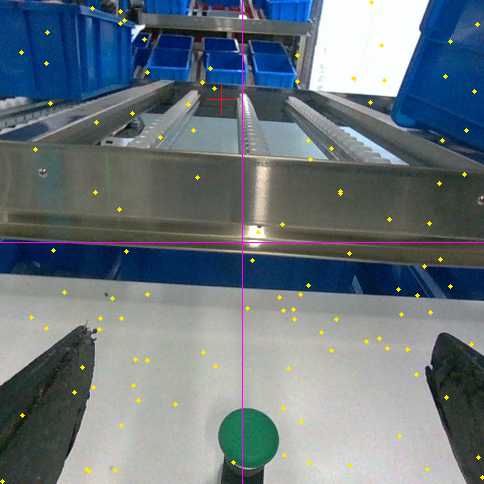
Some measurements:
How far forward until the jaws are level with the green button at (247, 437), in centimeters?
8.1 centimeters
